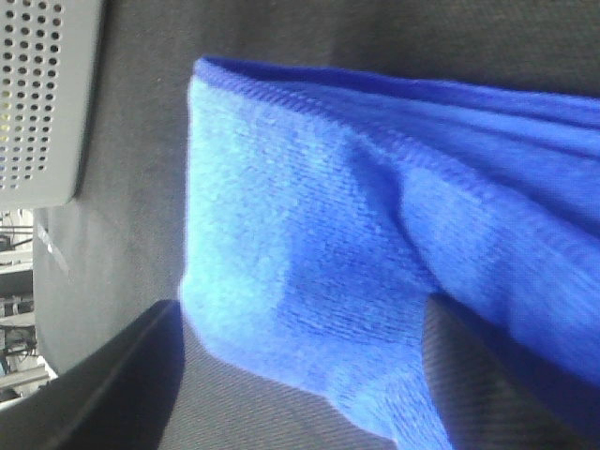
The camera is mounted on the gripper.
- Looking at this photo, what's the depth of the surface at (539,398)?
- 0.072 m
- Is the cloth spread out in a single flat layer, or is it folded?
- It's folded.
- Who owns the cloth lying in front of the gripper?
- I can't tell who owns it from the photo.
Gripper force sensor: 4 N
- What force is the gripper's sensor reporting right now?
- The gripper force sensor reads 4 N.
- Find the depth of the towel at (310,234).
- 0.132 m
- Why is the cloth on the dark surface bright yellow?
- It's blue, not yellow.
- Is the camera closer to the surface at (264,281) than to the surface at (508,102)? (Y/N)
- N
